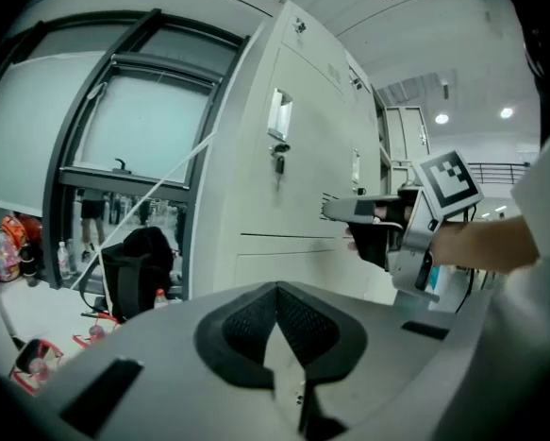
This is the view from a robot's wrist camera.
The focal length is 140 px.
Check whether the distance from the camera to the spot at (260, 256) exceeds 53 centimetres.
No
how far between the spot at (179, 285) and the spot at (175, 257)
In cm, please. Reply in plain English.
My estimate is 19.6 centimetres.
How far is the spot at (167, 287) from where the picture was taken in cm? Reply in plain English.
Depth: 62.9 centimetres.
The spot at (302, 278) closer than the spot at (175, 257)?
Yes
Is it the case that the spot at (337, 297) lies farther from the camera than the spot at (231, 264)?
No
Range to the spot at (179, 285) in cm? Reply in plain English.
That's 79.8 centimetres.
